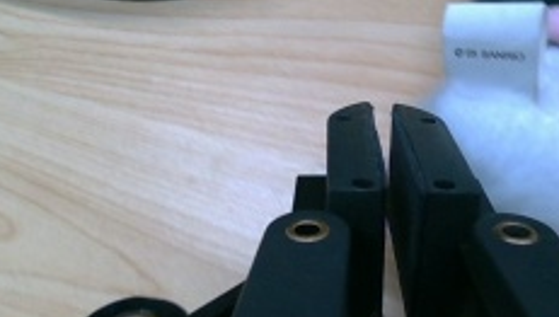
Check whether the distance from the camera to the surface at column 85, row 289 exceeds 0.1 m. Yes.
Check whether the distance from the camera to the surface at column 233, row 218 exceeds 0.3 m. No.
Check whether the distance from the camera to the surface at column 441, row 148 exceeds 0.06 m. Yes.
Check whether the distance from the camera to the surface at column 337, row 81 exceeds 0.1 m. Yes.
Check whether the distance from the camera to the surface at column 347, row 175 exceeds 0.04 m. Yes.
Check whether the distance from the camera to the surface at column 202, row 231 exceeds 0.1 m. Yes.
